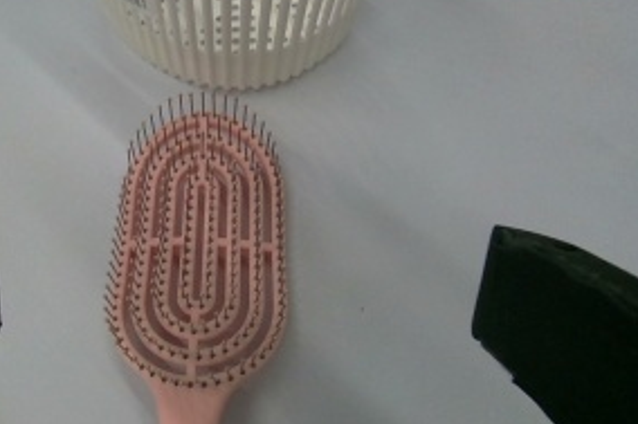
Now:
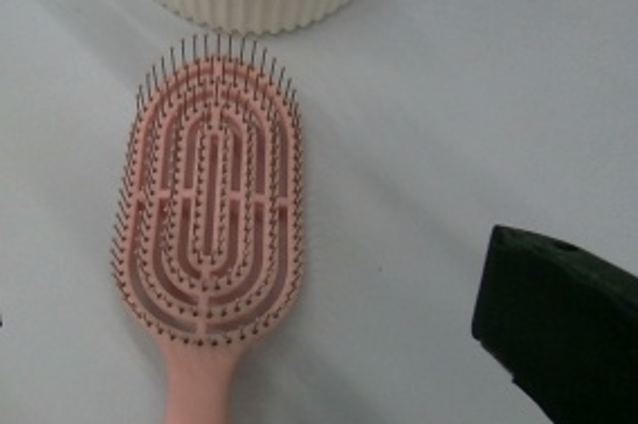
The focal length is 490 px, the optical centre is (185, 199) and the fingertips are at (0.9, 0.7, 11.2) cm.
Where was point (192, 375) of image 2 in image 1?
[182, 415]
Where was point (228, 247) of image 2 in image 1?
[215, 292]
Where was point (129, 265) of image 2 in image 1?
[122, 311]
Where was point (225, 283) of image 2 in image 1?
[214, 326]
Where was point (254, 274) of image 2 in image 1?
[242, 317]
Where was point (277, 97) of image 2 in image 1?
[259, 148]
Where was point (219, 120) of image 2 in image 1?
[205, 171]
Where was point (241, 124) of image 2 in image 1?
[226, 174]
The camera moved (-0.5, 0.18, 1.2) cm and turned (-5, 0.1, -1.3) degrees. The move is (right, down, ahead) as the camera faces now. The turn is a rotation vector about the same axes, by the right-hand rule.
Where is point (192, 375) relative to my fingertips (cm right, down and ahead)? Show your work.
Same point in image 1: (182, 415)
Lens distortion: small
With the camera's turn undone = (182, 415) rotated by (5, -0.1, 1.3) degrees = (177, 366)
Parallax in x = 177 - 192 = -15 px
Pixels from centre = 177 - 185 = -8 px
Depth = (focal length × move right - pixels from centre × move ahead) / parallax = (490 × (-0.5) - (-8) × 1.2) / (-15) = (-245 - (-9.6)) / (-15) = -235.4 / (-15) = 15.7 cm
Right of the camera = (x - centre x) × depth / focal length = (192 - 185) × 15.7 / 490 = 0.2 cm
Down from the camera = (y - centre y) × depth / focal length = (375 - 199) × 15.7 / 490 = 5.6 cm
Offset = (right, down, depth) - fingertips = (0.2, 5.6, 15.7) - (0.9, 0.7, 11.2) = (-0.7, 4.9, 4.5) cm
Would the fingertips close on that exact spot? no
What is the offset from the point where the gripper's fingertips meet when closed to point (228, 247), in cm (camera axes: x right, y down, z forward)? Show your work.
Same point in image 1: (215, 292)
Lens distortion: small
With the camera's turn undone = (215, 292) rotated by (5, -0.1, 1.3) degrees = (212, 249)
Parallax in x = 212 - 228 = -16 px
Pixels from centre = 212 - 185 = 27 px
Depth = (focal length × move right - pixels from centre × move ahead) / parallax = (490 × (-0.5) - 27 × 1.2) / (-16) = (-245 - 32.4) / (-16) = -277.4 / (-16) = 17.3 cm
Right of the camera = (x - centre x) × depth / focal length = (228 - 185) × 17.3 / 490 = 1.5 cm
Down from the camera = (y - centre y) × depth / focal length = (247 - 199) × 17.3 / 490 = 1.7 cm
Offset = (right, down, depth) - fingertips = (1.5, 1.7, 17.3) - (0.9, 0.7, 11.2) = (0.6, 1.0, 6.1) cm
Would the fingertips close on that exact spot? no
